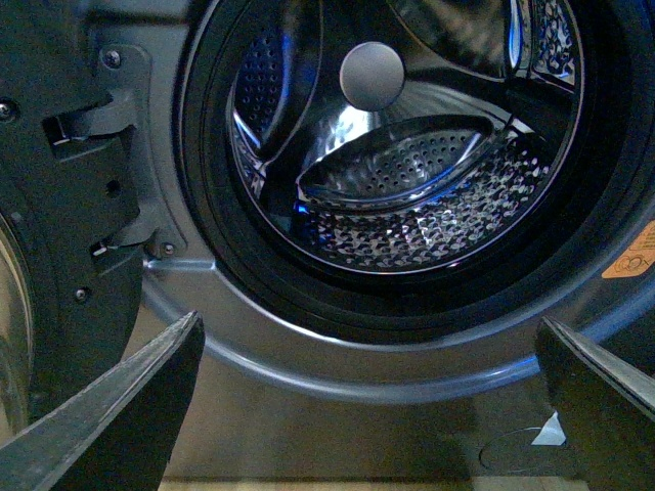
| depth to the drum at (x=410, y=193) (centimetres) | 77.8 |
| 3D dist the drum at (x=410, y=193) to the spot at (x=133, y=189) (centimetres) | 57.1 |
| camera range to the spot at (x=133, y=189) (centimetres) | 29.7 |
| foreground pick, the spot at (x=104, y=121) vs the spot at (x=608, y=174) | spot at (x=104, y=121) |
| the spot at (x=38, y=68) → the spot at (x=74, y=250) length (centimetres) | 10.6 |
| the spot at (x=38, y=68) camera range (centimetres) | 21.2 |
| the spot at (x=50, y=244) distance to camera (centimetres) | 24.1 |
